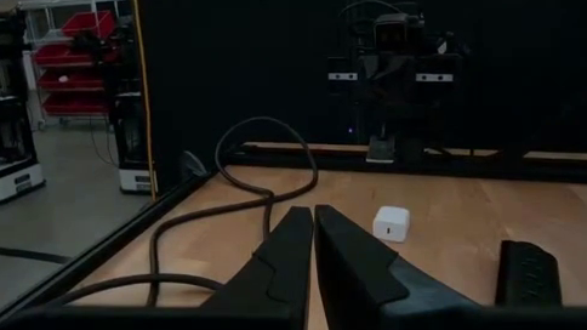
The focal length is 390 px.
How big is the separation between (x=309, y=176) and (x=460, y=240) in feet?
0.999

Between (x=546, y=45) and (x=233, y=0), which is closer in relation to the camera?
(x=546, y=45)

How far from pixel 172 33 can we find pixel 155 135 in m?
0.411

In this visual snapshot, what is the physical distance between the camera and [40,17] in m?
4.070

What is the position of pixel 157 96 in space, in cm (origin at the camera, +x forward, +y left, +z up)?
(145.9, 51.9, 26.1)

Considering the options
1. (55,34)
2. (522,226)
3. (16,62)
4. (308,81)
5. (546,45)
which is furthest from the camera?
(55,34)

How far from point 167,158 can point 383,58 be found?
1158 mm

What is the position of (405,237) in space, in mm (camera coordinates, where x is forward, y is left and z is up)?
(534, -148, -96)

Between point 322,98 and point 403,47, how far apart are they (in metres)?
0.637

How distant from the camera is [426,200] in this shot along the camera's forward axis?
0.643 meters

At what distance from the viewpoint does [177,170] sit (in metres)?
1.531

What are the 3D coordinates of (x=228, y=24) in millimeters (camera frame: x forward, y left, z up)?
(1241, 210, 451)

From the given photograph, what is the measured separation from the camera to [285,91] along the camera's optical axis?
1225mm

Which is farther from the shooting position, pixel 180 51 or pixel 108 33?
pixel 108 33

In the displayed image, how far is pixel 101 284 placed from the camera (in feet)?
1.336

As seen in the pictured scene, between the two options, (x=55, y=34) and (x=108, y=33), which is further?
(x=55, y=34)

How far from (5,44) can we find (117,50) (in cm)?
87.5

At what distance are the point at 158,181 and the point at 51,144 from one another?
3.220 m

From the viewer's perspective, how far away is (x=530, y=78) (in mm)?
944

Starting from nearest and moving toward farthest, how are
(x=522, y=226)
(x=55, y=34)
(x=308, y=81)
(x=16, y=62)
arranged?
(x=522, y=226) < (x=308, y=81) < (x=16, y=62) < (x=55, y=34)

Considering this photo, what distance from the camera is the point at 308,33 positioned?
115.5 centimetres

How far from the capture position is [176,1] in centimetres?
128.3

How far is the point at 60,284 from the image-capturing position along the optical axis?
421mm
